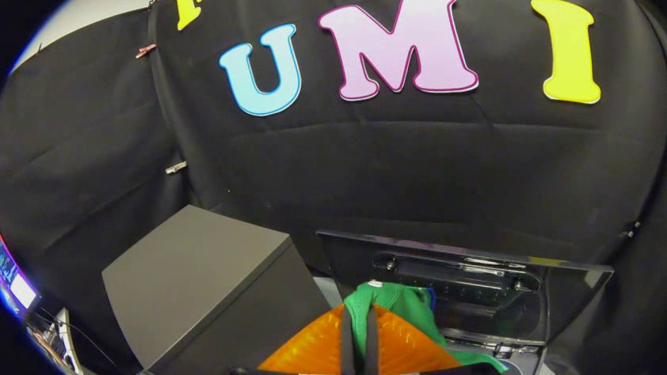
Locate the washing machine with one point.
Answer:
[529, 370]

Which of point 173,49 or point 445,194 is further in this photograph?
point 173,49

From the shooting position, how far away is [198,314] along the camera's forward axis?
228 mm

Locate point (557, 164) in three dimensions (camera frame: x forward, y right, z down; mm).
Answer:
(475, 561, -76)

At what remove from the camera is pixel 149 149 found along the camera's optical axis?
951mm

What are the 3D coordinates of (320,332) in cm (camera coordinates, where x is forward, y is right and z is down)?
(10.2, -0.8, 7.7)

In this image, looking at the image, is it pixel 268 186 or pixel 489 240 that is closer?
pixel 489 240

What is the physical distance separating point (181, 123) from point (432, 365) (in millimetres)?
1246

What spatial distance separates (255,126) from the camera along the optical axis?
2.822 feet

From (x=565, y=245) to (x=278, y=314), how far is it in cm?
83.7

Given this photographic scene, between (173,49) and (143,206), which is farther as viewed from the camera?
(143,206)

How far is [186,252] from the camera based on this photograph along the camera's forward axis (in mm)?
351

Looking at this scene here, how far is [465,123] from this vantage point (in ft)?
1.810

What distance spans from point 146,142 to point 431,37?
46.06 inches

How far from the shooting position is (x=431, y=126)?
602mm

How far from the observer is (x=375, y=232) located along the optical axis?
2.933 ft

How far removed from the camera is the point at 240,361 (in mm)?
248

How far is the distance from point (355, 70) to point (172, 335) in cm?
71.1
